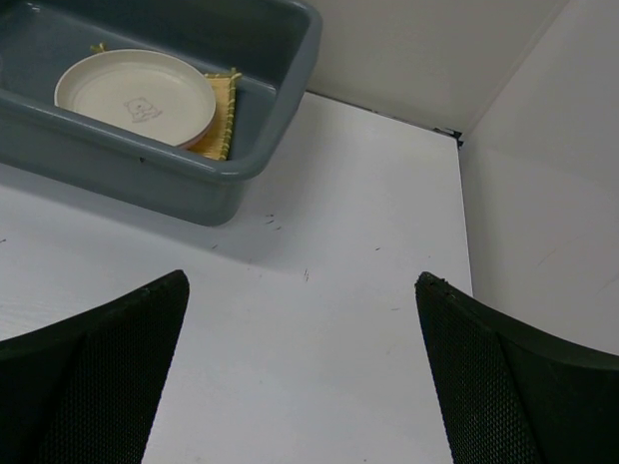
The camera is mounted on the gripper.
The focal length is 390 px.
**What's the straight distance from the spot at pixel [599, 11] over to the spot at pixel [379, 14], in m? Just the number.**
0.281

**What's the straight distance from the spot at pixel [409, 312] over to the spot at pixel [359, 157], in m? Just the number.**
0.263

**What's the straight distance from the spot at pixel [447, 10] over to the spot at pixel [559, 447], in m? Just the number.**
0.634

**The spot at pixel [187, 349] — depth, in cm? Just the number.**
40.7

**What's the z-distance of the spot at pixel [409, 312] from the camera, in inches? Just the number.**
19.4

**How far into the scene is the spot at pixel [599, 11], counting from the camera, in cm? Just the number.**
46.5

